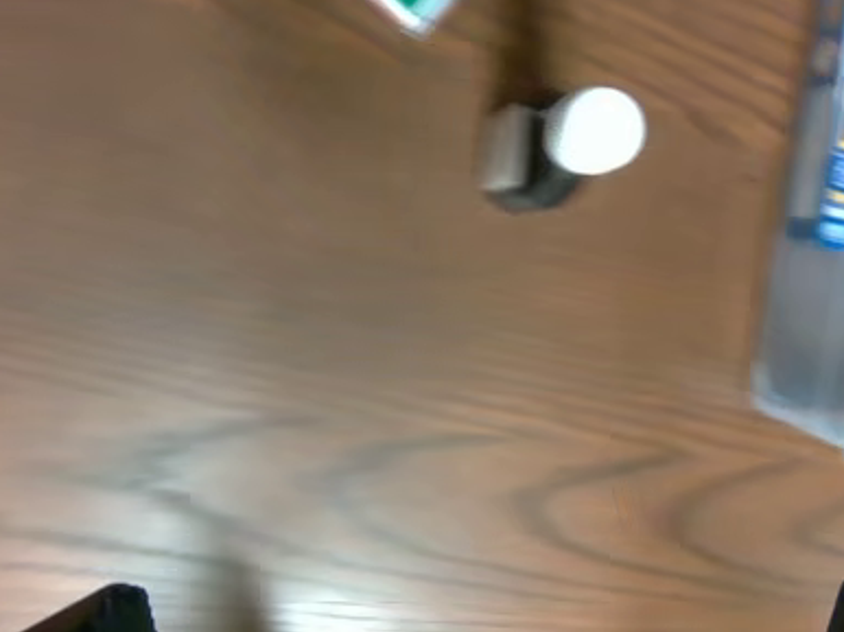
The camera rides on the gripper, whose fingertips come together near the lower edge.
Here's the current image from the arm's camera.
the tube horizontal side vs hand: Right
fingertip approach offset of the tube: 0.208 m
